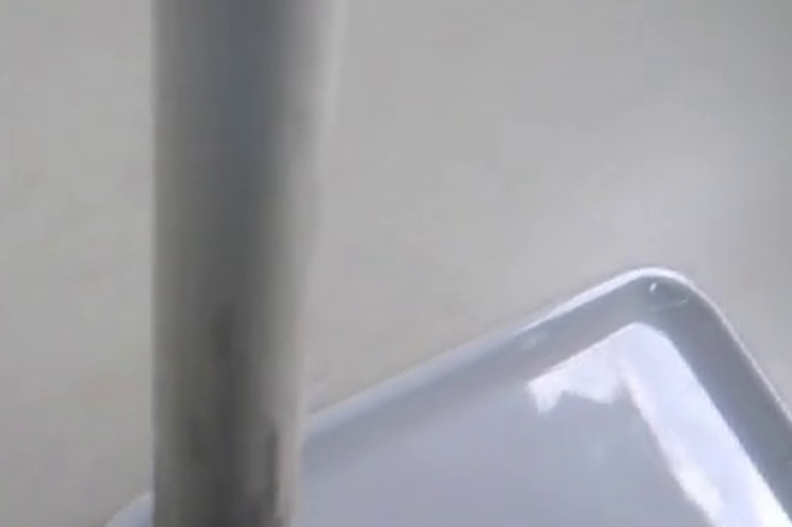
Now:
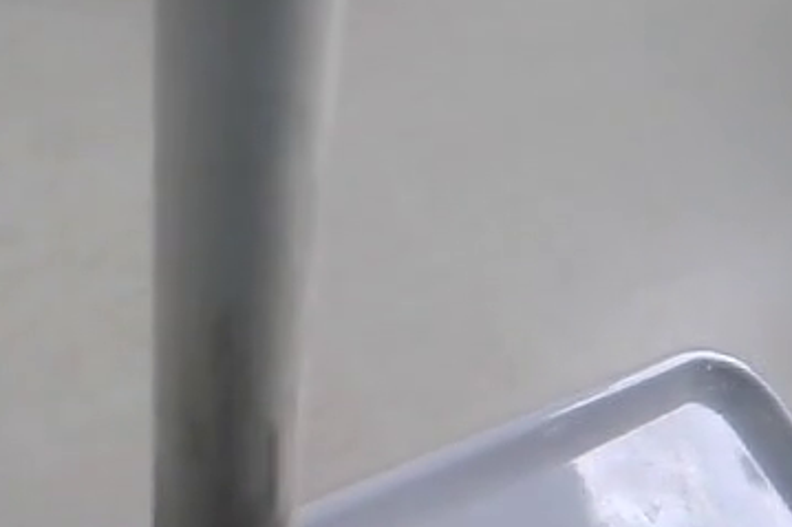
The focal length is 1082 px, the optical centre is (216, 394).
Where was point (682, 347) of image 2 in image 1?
[628, 266]
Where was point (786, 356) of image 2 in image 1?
[732, 269]
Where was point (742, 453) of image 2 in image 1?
[686, 374]
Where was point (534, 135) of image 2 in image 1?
[478, 45]
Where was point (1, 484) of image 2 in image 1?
out of view
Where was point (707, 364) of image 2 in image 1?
[652, 283]
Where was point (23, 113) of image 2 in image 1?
out of view
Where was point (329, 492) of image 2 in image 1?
hidden
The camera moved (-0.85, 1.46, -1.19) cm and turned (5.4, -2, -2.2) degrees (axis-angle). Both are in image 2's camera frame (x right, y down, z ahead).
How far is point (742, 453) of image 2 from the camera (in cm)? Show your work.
Same point in image 1: (686, 374)
Lens distortion: small
Without the rotation = (686, 374) rotated by (-5.4, 2, 2.2) degrees = (732, 496)
Disparity in y = 496 - 453 = 43 px
Pixels from centre = 496 - 394 = 102 px
Depth = (focal length × move down - pixels from centre × move ahead) / disparity = (1082 × 1.46 - 102 × (-1.19)) / 43 = (1579.72 - (-121.38)) / 43 = 1701.1 / 43 = 39.6 cm
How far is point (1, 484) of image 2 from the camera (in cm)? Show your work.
Same point in image 1: out of view, so can't triangulate
Depth by eye ≈ 31.9 cm
